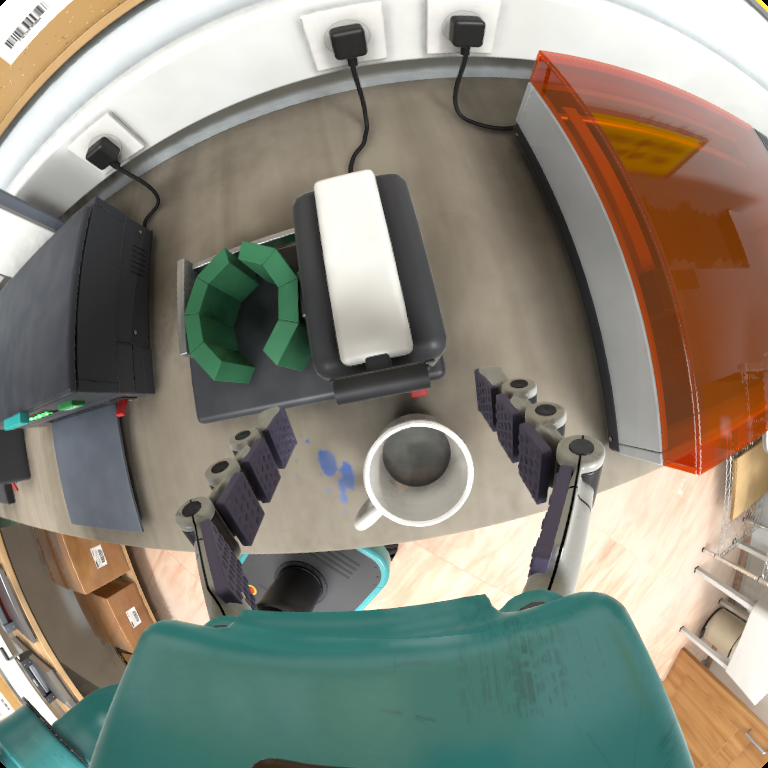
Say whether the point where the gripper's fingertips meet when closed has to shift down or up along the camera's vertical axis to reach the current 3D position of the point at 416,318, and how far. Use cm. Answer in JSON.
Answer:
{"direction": "up", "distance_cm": 5.8}

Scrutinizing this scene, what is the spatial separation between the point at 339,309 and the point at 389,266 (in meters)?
0.041

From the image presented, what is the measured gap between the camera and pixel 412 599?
116.6cm

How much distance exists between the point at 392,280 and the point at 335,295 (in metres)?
0.036

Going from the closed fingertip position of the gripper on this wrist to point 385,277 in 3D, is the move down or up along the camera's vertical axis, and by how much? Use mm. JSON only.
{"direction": "up", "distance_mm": 81}

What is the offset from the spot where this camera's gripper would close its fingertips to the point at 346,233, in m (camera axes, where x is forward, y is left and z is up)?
(0.046, 0.023, 0.114)

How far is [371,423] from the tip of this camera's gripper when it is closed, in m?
0.179

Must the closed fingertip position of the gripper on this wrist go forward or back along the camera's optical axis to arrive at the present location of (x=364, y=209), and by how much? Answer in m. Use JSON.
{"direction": "forward", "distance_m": 0.046}

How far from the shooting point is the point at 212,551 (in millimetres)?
71

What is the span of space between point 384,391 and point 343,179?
6.00 inches

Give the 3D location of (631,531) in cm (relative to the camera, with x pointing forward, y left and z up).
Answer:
(109.1, -115.0, -68.6)

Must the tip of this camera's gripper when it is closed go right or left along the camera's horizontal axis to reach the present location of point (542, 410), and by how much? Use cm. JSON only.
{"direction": "right", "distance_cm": 5.5}

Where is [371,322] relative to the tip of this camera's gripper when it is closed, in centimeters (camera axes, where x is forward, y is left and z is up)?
(4.3, 0.6, 5.2)

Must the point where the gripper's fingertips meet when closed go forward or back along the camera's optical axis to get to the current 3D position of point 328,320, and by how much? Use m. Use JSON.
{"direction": "forward", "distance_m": 0.061}

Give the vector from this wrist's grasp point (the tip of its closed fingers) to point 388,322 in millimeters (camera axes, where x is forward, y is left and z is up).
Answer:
(42, -4, 52)

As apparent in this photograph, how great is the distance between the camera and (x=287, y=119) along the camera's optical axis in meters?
0.352

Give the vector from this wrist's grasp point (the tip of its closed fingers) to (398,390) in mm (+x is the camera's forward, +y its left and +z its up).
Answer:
(36, -10, 12)

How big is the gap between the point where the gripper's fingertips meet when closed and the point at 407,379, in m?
0.040

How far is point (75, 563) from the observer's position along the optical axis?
78.6cm

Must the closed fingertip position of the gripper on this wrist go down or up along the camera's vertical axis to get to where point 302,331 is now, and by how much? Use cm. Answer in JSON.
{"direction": "up", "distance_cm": 5.8}
